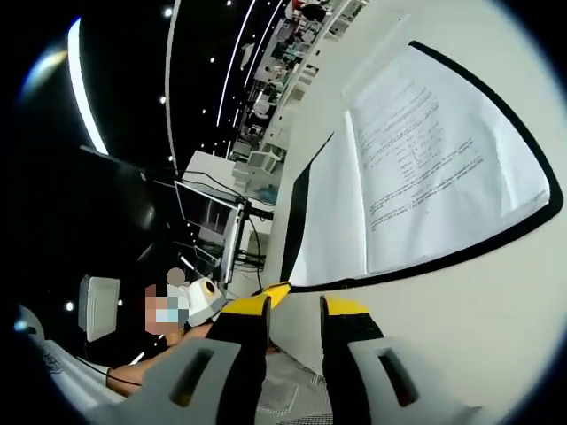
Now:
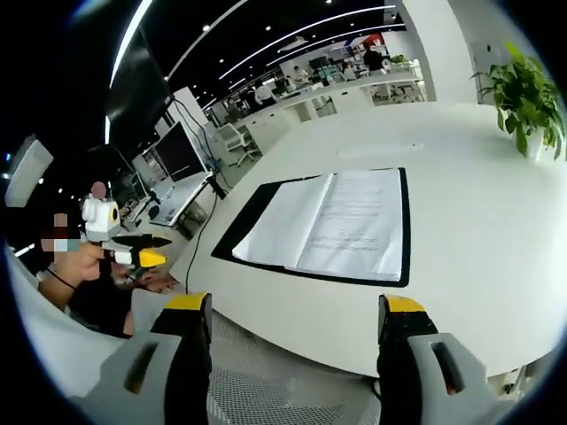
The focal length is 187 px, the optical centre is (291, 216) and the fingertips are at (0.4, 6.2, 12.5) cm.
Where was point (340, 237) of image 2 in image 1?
[410, 181]
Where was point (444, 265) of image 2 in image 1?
out of view
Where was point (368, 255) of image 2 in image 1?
[474, 181]
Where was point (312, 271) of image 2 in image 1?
[395, 267]
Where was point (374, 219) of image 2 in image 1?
[438, 115]
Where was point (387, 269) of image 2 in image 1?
[524, 191]
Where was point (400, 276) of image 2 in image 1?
[549, 192]
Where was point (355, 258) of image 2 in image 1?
[456, 203]
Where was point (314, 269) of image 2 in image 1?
[397, 262]
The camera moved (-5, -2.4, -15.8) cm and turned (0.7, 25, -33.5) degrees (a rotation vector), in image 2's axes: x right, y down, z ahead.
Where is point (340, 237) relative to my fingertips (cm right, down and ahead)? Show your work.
Match in image 1: (410, 181)
Lens distortion: too large to triangulate
Estimated depth ≈ 33.9 cm
Right of the camera ≈ 9.2 cm
Down from the camera ≈ 3.9 cm
From the fingertips = (right, down, depth) − fingertips = (9.2, 3.9, 33.9) − (0.4, 6.2, 12.5) = (8.8, -2.3, 21.4) cm
Is that point where the fingertips would close? no
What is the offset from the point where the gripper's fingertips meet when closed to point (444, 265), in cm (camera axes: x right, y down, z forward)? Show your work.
Match in image 1: out of view, so can't triangulate
Estimated depth ≈ 21.1 cm
Right of the camera ≈ 23.8 cm
Down from the camera ≈ 7.5 cm
From the fingertips = (right, down, depth) − fingertips = (23.8, 7.5, 21.1) − (0.4, 6.2, 12.5) = (23.4, 1.3, 8.6) cm
Is that point where the fingertips would close? no
